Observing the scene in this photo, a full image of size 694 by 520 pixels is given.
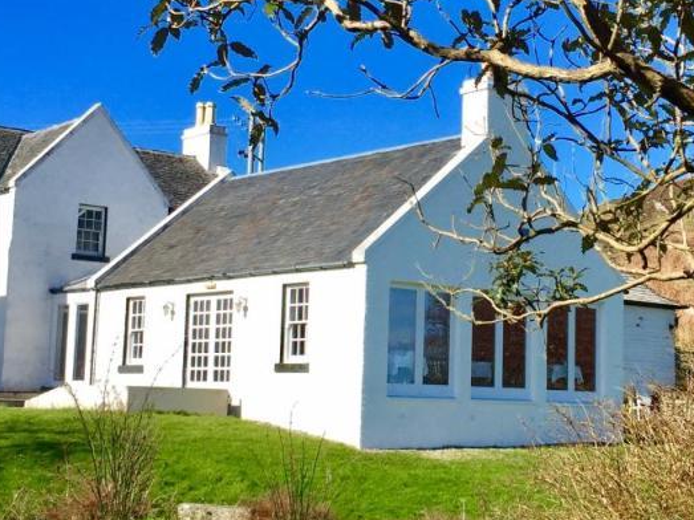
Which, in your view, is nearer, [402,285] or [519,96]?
[519,96]

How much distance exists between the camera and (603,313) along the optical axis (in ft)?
88.5

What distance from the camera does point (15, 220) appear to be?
110 ft

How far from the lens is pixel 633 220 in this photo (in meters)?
4.12

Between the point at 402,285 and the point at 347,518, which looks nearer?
the point at 347,518

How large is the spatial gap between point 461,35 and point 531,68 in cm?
49

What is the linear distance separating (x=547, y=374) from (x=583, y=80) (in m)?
23.5

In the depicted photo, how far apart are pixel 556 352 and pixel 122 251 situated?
1423cm

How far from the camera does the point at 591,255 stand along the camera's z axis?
27342mm

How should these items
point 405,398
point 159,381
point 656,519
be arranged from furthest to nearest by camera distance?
point 159,381
point 405,398
point 656,519

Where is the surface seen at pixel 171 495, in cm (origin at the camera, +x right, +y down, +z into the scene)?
(-251, 339, 1807)

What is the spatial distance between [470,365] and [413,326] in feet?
5.40

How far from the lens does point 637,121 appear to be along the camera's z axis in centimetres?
414

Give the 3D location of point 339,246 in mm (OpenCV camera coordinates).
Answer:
(-147, -286, 24780)

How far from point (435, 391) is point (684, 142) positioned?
69.3ft

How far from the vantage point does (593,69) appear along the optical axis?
324cm

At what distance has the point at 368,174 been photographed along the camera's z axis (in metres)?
28.4

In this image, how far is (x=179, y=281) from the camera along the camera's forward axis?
2863 centimetres

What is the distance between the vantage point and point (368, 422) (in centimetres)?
2353

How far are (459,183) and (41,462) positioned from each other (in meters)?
10.3

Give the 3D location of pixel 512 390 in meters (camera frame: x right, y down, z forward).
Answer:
(3.50, 2.74, 25.80)

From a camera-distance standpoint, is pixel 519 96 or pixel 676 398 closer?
pixel 519 96

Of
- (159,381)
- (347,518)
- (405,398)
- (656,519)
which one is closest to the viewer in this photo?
(656,519)
